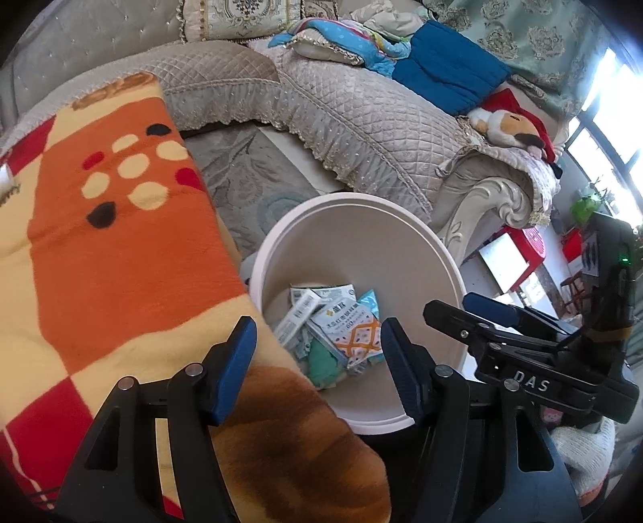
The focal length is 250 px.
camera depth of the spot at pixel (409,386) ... 7.3 centimeters
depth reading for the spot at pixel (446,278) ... 30.1 centimeters
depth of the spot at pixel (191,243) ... 14.5 centimeters
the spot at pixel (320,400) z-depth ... 12.3 centimeters
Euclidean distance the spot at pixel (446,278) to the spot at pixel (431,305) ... 17.1 centimeters
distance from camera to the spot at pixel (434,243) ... 30.4 centimeters
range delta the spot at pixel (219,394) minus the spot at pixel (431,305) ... -9.2 centimeters
